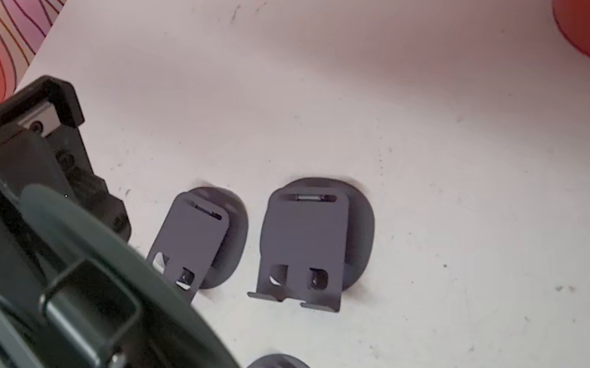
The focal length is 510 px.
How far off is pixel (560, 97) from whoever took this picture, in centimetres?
Roughly 38.9 centimeters from the viewpoint.
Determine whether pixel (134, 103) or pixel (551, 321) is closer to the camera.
Pixel (551, 321), I think.
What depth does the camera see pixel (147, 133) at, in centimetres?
About 52.1 centimeters.
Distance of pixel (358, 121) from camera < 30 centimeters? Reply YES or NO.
NO
